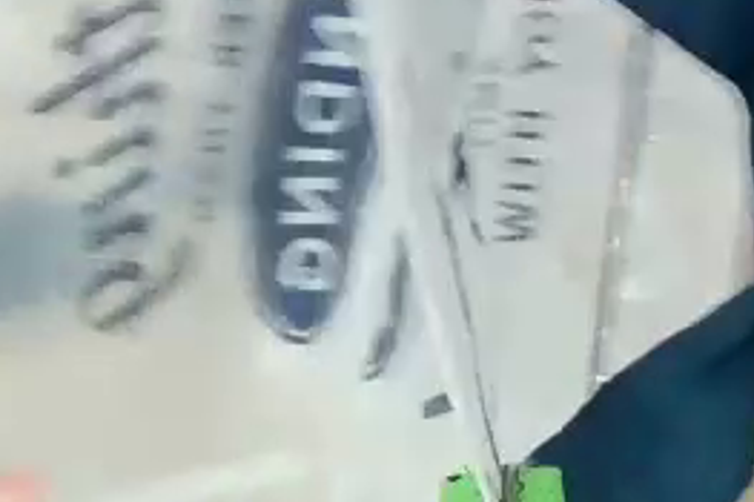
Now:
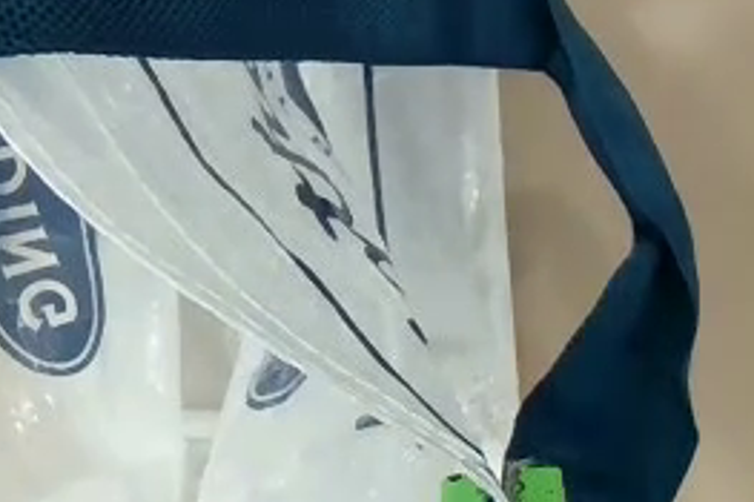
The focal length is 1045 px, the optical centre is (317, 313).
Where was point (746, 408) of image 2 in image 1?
out of view
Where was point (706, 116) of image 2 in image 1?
out of view
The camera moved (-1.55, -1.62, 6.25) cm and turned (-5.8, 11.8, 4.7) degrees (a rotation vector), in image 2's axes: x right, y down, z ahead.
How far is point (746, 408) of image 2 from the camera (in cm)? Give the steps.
Same point in image 1: out of view, so can't triangulate
Depth ≈ 28.4 cm
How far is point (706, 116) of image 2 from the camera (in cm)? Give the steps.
Same point in image 1: out of view, so can't triangulate
Depth ≈ 27.5 cm
